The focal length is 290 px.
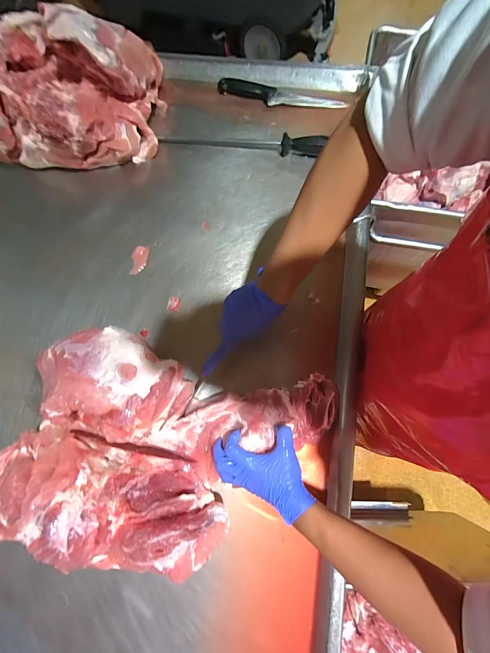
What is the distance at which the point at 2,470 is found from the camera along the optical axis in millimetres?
465

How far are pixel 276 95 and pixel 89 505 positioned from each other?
0.91 metres

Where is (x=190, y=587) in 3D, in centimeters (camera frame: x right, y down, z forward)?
(-9.0, 45.4, 45.6)

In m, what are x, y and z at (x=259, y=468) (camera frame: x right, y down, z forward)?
(0.024, 0.216, 0.406)

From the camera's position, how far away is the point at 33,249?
0.67 metres

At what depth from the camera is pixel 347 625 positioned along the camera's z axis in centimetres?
67.7

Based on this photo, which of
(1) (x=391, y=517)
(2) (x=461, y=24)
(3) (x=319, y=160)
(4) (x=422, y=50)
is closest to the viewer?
(2) (x=461, y=24)

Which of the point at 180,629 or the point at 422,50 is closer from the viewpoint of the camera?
the point at 422,50

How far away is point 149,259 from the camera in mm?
639

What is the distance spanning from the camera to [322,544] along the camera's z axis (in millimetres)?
331

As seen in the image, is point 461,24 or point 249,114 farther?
point 249,114

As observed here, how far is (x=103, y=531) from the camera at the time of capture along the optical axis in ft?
1.29

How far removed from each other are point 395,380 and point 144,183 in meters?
0.68

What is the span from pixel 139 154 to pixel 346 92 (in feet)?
1.67

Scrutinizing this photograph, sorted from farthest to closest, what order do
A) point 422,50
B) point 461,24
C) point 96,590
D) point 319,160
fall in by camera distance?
point 96,590 > point 319,160 > point 422,50 > point 461,24

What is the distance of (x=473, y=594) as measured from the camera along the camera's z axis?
243mm

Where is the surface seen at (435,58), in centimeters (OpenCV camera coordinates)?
(14.1, -19.3, 21.9)

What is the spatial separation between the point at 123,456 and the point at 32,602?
1.056 ft

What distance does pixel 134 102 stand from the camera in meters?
0.68

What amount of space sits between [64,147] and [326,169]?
0.59 meters

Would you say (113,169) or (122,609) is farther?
(113,169)

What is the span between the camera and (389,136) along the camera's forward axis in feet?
0.88

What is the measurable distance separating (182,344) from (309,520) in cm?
38.1
